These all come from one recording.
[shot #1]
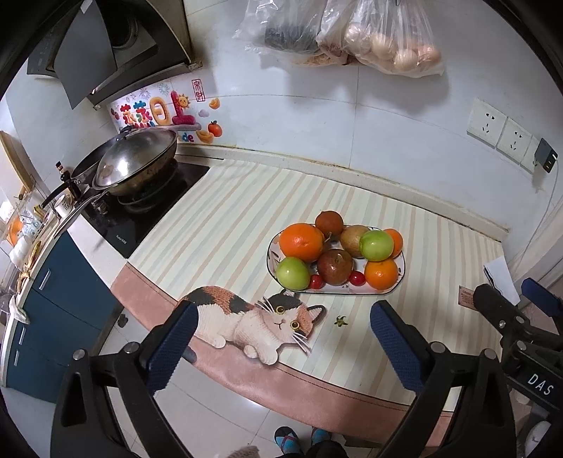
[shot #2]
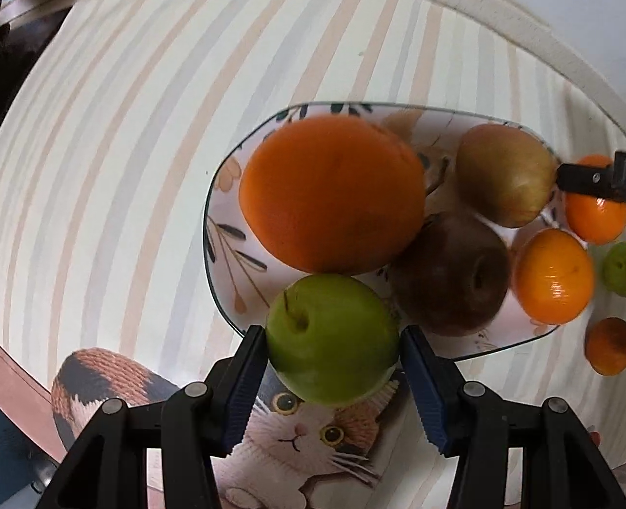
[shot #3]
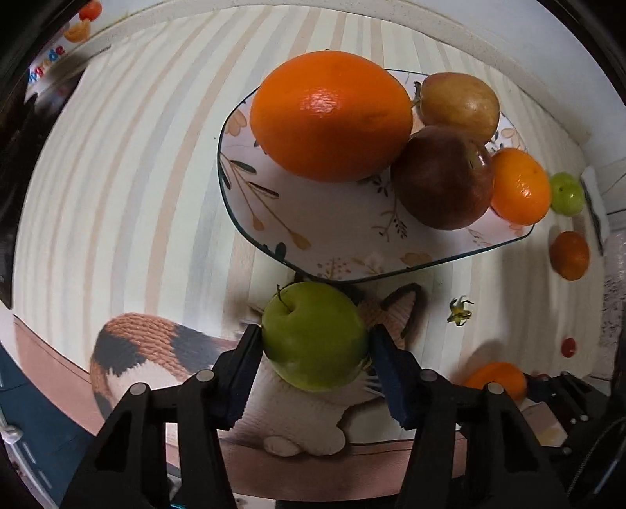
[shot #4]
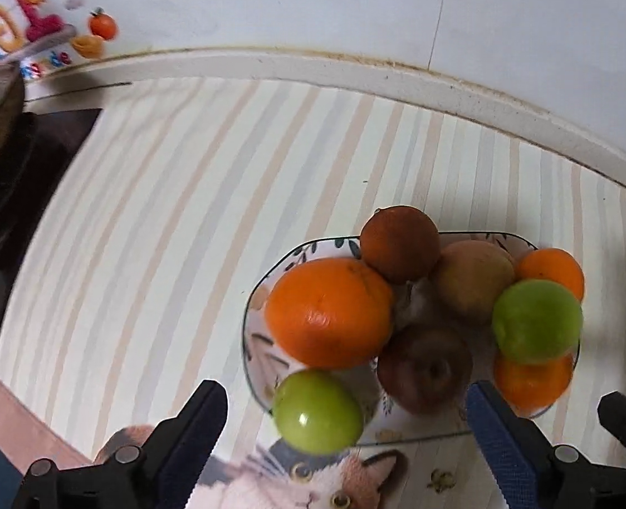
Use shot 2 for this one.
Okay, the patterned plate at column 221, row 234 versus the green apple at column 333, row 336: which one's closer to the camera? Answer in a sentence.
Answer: The closer one is the green apple.
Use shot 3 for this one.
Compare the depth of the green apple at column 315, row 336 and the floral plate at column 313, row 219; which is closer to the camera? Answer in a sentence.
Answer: The green apple is closer.
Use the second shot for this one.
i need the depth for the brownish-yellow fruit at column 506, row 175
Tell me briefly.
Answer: Maybe 13.0 cm.
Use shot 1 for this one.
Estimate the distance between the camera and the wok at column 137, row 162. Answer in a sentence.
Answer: It's roughly 45.9 cm from the lens.
